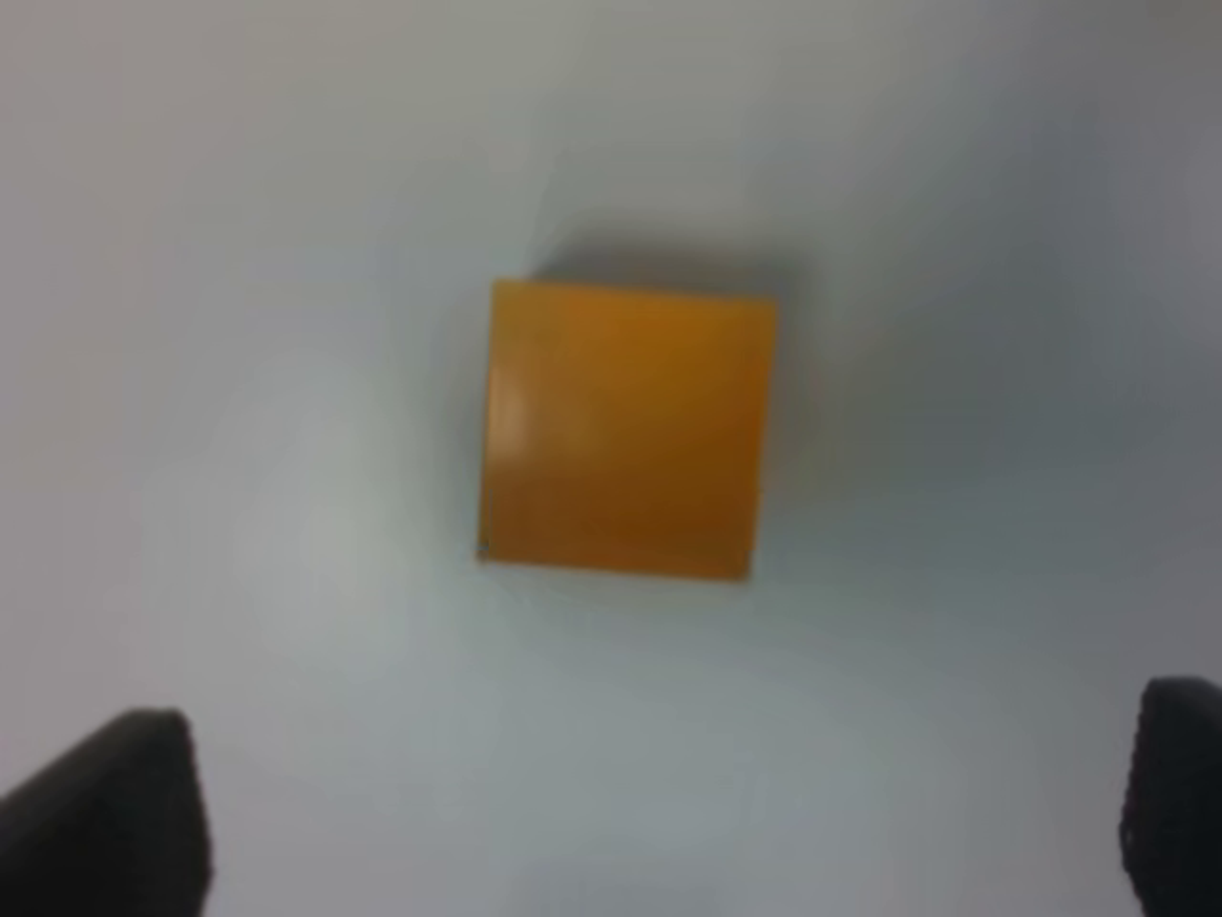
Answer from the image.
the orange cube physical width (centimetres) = 3.8
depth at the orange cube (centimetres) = 15.9
